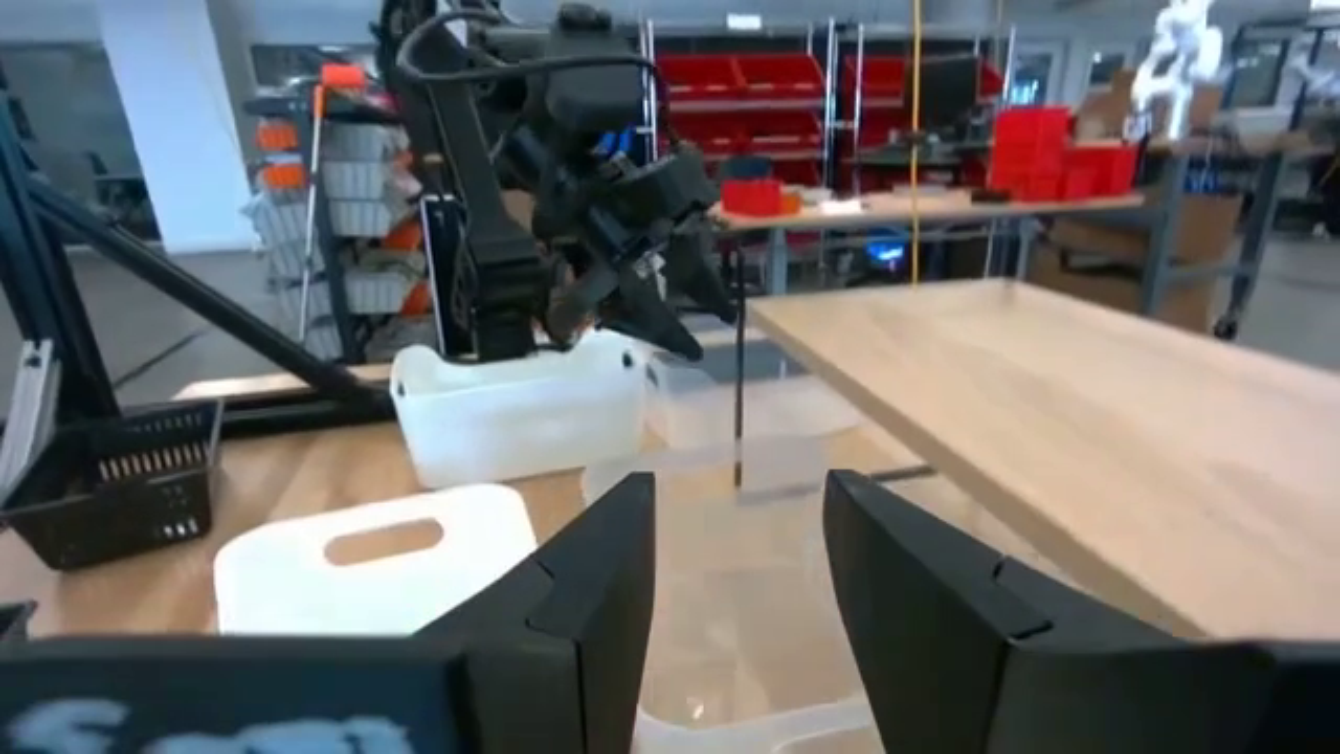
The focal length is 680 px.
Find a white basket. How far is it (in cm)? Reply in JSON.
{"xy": [537, 415], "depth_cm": 49.9}
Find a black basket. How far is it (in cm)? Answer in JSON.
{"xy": [109, 501], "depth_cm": 41.1}
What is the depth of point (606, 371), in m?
0.51
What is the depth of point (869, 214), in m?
2.35
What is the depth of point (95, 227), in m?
0.52
